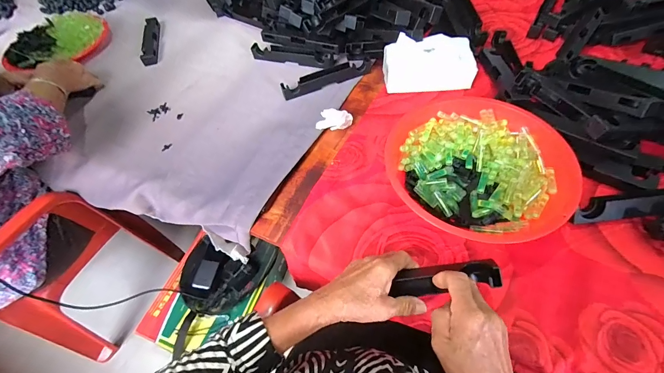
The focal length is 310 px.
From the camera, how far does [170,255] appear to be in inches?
35.80

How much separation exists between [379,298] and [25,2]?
1.561 m

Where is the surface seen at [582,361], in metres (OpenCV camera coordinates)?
(0.289, 0.202, 0.360)

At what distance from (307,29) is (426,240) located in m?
0.474

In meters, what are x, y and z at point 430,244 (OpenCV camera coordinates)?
(0.142, 0.083, 0.447)

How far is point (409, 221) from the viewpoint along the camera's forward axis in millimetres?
470

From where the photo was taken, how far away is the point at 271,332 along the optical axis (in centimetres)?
33.0

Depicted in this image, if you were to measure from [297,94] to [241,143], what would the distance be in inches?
6.25

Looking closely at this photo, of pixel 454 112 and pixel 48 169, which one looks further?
pixel 48 169

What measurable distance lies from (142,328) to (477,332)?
0.888 meters

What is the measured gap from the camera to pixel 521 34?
0.736 m

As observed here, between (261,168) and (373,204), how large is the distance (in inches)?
7.87

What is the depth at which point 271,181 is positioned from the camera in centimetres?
51.6

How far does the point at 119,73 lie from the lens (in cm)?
77.1

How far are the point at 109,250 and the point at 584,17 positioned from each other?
1.435m

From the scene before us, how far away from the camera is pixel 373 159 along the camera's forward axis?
21.40 inches

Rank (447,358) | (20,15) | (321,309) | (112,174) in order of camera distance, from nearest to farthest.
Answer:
(447,358) → (321,309) → (112,174) → (20,15)

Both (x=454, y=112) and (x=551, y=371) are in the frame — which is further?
(x=454, y=112)

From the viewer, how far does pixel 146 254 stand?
3.589 feet

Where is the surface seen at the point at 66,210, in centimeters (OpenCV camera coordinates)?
(-55.2, 5.0, 64.7)

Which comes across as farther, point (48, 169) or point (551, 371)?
point (48, 169)

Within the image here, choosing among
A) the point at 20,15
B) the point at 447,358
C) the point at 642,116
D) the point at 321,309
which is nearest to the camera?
the point at 447,358

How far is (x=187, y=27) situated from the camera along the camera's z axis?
86.5 centimetres
